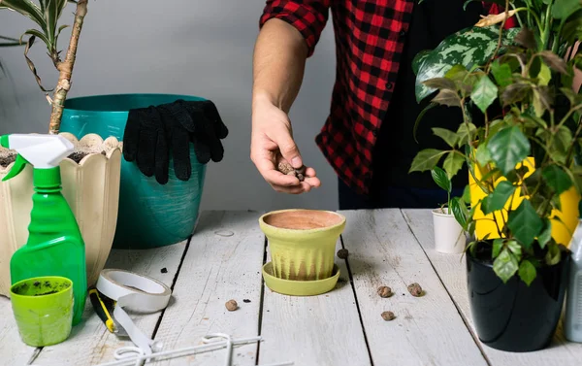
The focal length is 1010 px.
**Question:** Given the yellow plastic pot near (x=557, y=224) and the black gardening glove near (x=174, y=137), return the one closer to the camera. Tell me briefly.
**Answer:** Should be the yellow plastic pot.

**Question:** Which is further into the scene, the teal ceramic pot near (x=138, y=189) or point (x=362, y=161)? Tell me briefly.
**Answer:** Point (x=362, y=161), I'd say.

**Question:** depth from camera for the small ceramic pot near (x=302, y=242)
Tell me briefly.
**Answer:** That's 4.9ft.

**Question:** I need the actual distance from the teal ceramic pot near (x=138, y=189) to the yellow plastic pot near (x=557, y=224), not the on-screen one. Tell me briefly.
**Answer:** About 2.3ft, straight-line.

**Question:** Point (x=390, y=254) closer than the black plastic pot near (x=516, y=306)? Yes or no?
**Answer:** No

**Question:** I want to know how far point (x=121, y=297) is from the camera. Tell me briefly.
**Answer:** About 4.7ft.

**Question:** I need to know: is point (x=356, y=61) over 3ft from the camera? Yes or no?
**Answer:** Yes

